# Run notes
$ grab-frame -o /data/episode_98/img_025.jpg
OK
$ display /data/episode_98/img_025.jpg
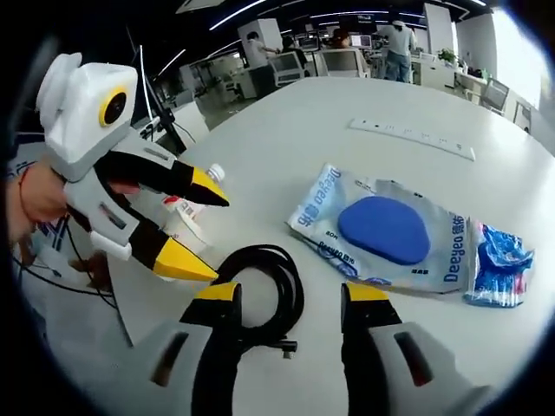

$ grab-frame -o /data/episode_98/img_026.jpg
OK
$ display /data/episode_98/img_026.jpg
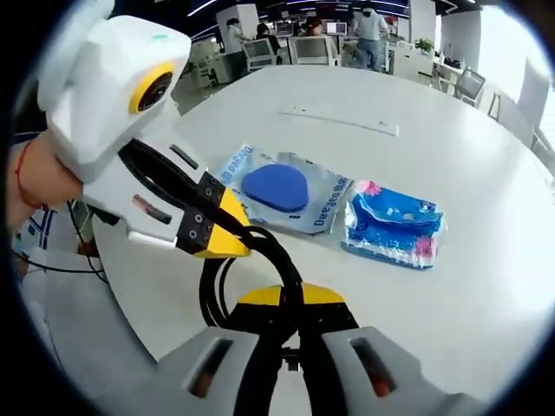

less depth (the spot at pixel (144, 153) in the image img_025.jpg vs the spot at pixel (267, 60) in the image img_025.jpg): the spot at pixel (144, 153) in the image img_025.jpg
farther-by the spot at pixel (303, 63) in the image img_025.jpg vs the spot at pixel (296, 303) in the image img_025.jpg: 209 cm
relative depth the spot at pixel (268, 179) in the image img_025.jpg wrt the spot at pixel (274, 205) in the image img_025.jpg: 4 cm
